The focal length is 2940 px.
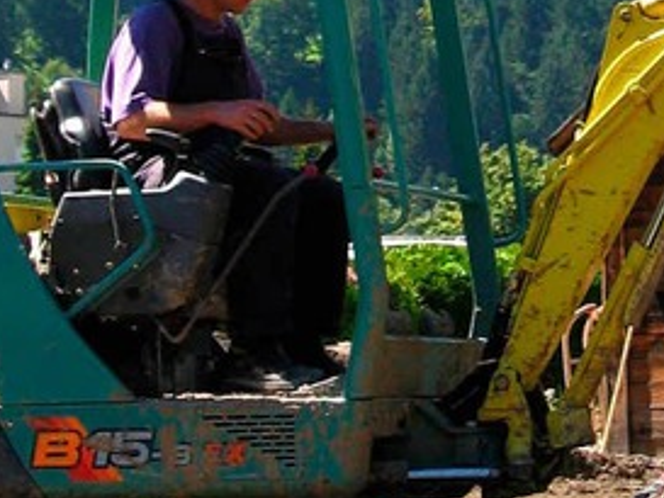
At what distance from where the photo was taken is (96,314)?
35.1ft

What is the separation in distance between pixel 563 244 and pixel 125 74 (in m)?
1.78

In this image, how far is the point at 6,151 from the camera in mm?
13939

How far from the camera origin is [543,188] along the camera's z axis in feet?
36.8

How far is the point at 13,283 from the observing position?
35.2 ft

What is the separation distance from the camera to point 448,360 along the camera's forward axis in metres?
11.2

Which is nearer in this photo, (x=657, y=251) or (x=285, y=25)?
(x=657, y=251)

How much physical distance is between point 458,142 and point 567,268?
123 cm

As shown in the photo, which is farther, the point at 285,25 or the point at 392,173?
the point at 285,25

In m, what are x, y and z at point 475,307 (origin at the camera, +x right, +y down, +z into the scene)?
(0.58, 0.24, 11.96)

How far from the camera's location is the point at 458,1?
12041 mm

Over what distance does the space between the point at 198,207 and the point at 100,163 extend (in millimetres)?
381

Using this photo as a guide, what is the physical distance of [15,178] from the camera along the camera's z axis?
1113 cm

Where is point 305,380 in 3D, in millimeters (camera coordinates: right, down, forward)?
(-95, 471, 10563)

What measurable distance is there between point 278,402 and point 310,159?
1.04 meters

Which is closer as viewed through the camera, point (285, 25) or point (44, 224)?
point (44, 224)

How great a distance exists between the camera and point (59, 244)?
1072 centimetres

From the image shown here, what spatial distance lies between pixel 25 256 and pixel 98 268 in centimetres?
30

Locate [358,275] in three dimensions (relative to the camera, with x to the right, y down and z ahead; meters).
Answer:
(0.10, 0.10, 10.56)

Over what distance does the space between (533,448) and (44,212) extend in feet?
6.69

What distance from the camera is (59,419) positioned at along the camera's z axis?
1068 centimetres
